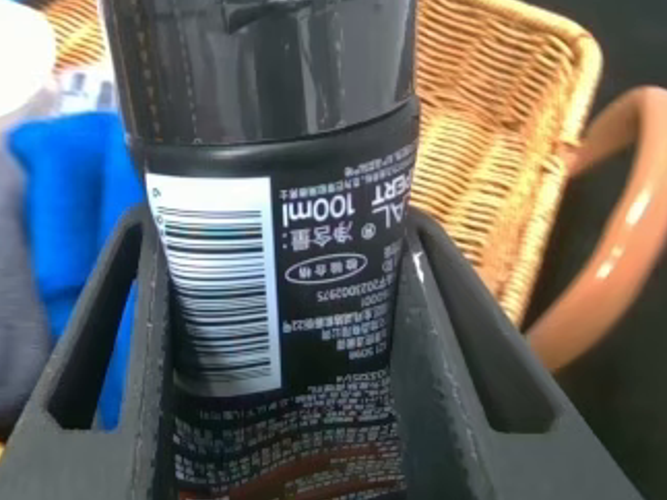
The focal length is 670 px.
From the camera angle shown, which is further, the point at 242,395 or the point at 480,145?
the point at 480,145

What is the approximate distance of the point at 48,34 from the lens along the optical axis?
30.5 centimetres

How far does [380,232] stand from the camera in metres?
0.100

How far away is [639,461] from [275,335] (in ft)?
0.722

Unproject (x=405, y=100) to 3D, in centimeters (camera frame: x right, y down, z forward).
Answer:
(1.0, -2.1, 9.6)

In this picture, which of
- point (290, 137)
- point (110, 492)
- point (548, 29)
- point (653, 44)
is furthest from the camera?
point (653, 44)

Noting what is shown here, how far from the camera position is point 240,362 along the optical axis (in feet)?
0.337

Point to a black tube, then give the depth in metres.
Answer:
(271,141), 0.088 metres

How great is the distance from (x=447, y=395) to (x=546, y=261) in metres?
0.260

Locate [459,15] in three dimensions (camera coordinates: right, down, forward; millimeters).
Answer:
(60, -115, 342)

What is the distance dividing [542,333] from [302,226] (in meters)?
0.114

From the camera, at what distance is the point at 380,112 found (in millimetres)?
92

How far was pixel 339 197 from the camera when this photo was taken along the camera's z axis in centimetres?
9.4

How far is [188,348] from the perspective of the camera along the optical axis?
10.1 centimetres

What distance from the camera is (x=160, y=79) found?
0.280ft

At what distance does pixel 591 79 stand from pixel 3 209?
23.6 centimetres

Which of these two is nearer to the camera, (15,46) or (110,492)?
(110,492)

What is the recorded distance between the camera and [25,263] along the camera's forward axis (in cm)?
20.5
